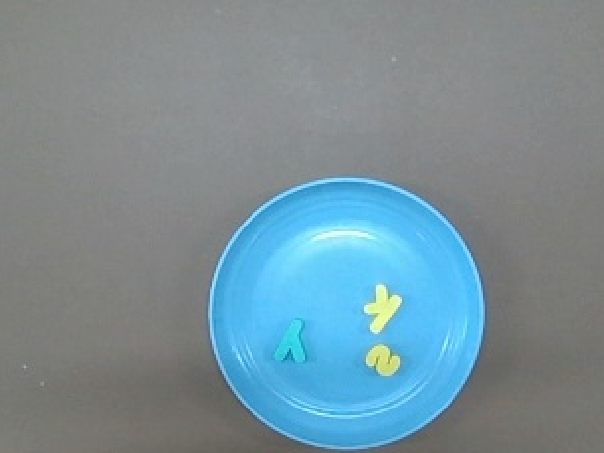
dist the spot at (18, 271) to the spot at (327, 380)?
(a) 144 mm (b) 245 mm (c) 84 mm
Answer: (b)
Estimate, in the real 3D scene, the distance from the spot at (329, 317) to the spot at (76, 275).
(a) 192 mm (b) 92 mm
Answer: (a)
please estimate depth for the spot at (329, 317)
(a) 236 mm (b) 875 mm (c) 565 mm (d) 365 mm
Answer: (c)
Estimate how far the spot at (131, 279) lies from the spot at (228, 129) in the physical scene.
(a) 133 mm (b) 62 mm
Answer: (a)
The spot at (327, 380) is how far from the camera?
(a) 947 mm (b) 566 mm (c) 1587 mm (d) 2658 mm
Answer: (b)
